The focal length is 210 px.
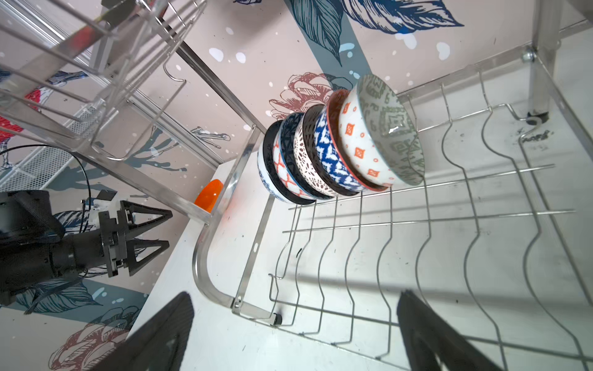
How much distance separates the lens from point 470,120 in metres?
0.276

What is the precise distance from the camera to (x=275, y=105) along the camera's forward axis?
54.5 cm

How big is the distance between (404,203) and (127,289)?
0.748 metres

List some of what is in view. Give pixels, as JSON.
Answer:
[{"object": "steel dish rack", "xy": [205, 279]}]

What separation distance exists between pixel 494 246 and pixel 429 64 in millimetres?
307

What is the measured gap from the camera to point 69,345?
0.502 meters

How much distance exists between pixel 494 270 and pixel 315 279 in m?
0.192

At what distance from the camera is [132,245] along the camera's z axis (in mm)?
396

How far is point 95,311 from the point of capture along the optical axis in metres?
0.541

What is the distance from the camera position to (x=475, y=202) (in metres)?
0.224

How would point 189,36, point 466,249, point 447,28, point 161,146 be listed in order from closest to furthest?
1. point 466,249
2. point 447,28
3. point 189,36
4. point 161,146

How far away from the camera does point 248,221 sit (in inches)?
18.41

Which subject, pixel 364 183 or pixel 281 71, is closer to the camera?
pixel 364 183

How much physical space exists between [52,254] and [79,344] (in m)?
0.398

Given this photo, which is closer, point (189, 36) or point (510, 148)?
point (510, 148)

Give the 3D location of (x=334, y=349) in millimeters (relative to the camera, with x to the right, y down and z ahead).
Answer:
(44, 175, 233)

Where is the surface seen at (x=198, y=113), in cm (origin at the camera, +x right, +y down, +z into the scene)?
(-30.6, -20.4, 65.8)

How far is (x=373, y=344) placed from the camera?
0.213m
